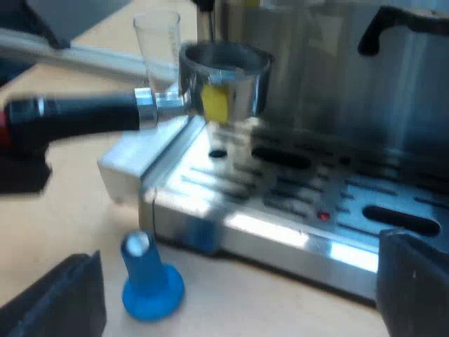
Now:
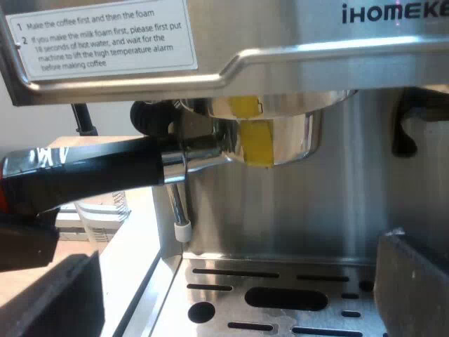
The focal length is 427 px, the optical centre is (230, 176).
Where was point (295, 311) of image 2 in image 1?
[283, 167]
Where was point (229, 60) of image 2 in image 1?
out of view
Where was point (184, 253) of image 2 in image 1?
hidden
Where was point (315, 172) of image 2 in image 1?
[324, 63]
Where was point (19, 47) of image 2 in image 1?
out of view
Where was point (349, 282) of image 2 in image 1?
[332, 156]
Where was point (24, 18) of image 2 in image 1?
out of view
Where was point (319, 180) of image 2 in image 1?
[326, 71]
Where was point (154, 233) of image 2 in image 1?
hidden
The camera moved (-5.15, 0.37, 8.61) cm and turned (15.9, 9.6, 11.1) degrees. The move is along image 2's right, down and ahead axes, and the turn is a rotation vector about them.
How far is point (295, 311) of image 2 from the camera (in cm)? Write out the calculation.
In image 1: (283, 167)
Lens distortion: small
Without the rotation = (283, 167) rotated by (-15.9, -9.6, -11.1) degrees = (221, 284)
Disparity in x = 221 − 295 = -74 px
Pixels from centre = 221 − 230 = -9 px
Depth = (focal length × move right − pixels from centre × move ahead) ÷ disparity = (427 × (-5.15) − (-9) × 8.61) ÷ (-74) = (-2199.05 − (-77.49)) ÷ (-74) = -2121.56 ÷ (-74) = 28.7 cm
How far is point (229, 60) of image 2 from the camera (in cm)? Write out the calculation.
In image 1: out of view, so can't triangulate
Estimated depth ≈ 15.3 cm
